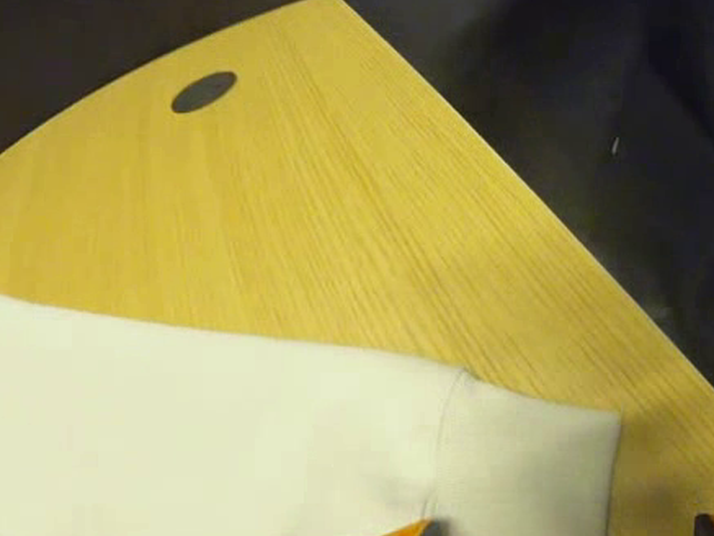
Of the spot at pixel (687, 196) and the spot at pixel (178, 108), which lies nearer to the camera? The spot at pixel (178, 108).
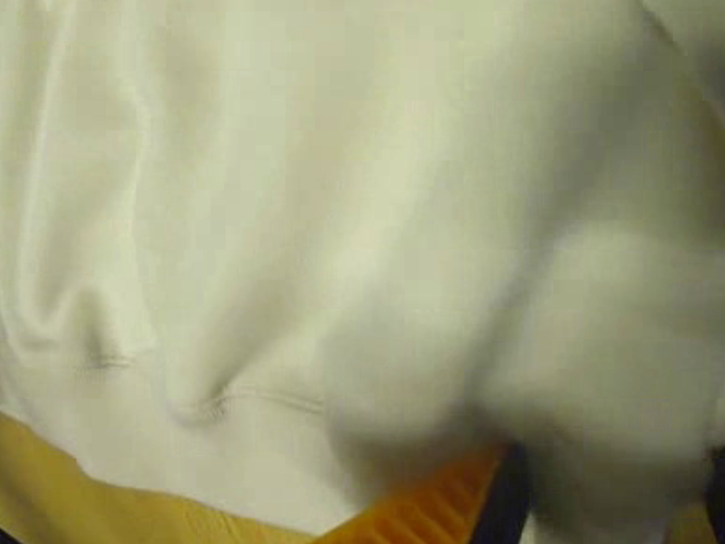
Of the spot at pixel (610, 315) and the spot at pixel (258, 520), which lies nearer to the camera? The spot at pixel (610, 315).
